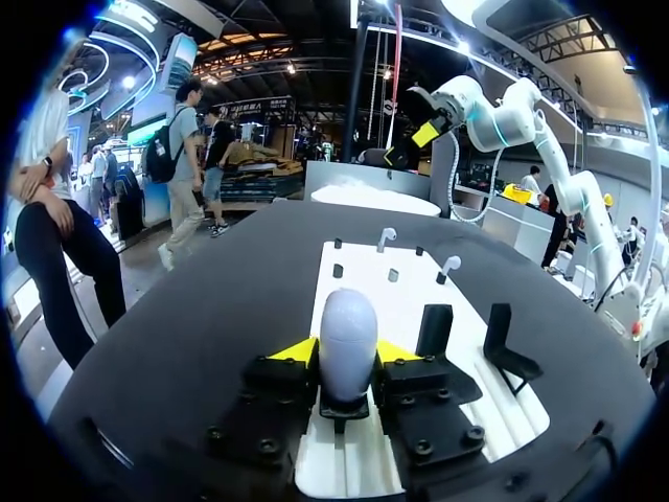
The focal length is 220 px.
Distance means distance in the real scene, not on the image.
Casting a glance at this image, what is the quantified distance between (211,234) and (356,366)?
2.48 m

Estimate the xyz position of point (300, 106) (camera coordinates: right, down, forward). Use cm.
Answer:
(-116.6, -396.8, 477.3)

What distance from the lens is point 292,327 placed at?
0.15 meters

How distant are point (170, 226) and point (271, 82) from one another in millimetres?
4584

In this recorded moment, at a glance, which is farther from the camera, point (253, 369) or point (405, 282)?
point (405, 282)

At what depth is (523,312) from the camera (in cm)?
18.9

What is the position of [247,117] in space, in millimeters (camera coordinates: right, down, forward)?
(-2428, -3451, 4310)

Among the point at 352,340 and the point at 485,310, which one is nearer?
the point at 352,340

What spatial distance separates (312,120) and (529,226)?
5364 millimetres

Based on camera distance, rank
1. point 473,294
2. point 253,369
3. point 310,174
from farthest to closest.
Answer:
point 310,174 → point 473,294 → point 253,369

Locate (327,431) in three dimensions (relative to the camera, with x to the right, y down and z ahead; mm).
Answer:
(-8, 83, 80)

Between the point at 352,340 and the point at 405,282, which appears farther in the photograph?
the point at 405,282

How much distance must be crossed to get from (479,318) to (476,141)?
45.4 centimetres

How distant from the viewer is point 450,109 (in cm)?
33.3

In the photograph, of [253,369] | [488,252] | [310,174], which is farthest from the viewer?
[310,174]

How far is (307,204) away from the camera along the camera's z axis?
24.21 inches

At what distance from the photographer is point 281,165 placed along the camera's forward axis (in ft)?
10.02

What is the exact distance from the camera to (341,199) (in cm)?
89.0

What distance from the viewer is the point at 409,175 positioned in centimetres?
136.9

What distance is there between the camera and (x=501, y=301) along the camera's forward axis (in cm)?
21.0

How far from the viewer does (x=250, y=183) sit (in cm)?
266.9

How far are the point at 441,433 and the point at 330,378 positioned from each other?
47 millimetres

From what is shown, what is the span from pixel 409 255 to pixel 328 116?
19.372 feet
